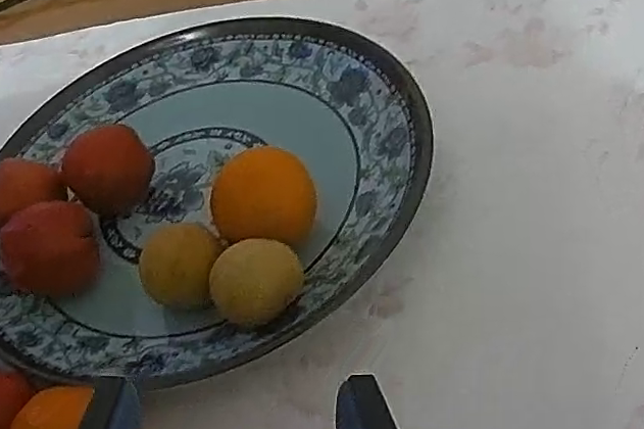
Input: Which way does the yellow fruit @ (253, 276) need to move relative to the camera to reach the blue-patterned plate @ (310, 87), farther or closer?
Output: farther
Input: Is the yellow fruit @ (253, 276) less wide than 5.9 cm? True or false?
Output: True.
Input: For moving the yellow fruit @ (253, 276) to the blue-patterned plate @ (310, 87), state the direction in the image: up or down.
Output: up
